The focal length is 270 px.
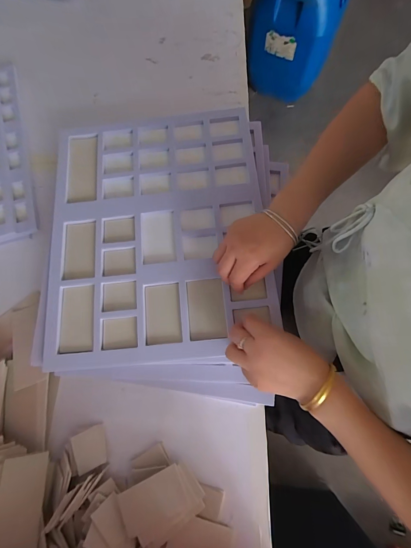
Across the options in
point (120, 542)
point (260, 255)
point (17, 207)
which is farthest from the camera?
point (17, 207)

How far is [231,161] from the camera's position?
0.464 meters

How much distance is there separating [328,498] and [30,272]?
3.992ft

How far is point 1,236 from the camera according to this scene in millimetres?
493

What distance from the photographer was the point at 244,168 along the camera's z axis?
0.459 m

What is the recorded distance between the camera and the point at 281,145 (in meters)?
1.397

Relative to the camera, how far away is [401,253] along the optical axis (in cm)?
22.3

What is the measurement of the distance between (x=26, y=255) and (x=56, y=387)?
0.842ft

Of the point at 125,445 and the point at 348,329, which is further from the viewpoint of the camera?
the point at 125,445

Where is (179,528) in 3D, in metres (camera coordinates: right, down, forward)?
(-0.035, 0.346, 0.364)

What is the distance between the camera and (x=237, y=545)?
378 mm

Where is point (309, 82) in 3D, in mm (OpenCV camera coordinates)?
(524, -964, 1352)

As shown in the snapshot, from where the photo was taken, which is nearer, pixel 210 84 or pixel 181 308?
pixel 181 308

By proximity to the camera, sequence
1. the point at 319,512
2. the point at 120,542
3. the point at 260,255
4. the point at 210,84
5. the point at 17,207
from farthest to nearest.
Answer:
the point at 319,512 > the point at 210,84 > the point at 17,207 > the point at 120,542 > the point at 260,255

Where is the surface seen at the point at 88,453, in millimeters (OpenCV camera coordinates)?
(-178, 274, 409)

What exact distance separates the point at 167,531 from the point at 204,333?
0.872ft

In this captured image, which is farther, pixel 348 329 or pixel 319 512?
pixel 319 512

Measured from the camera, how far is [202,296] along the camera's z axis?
0.409 metres

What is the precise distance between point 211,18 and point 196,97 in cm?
22.4

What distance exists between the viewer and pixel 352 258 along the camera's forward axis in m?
0.331

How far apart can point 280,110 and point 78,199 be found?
139.4 centimetres

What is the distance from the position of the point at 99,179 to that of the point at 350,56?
1838mm

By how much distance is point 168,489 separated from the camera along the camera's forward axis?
0.373 meters
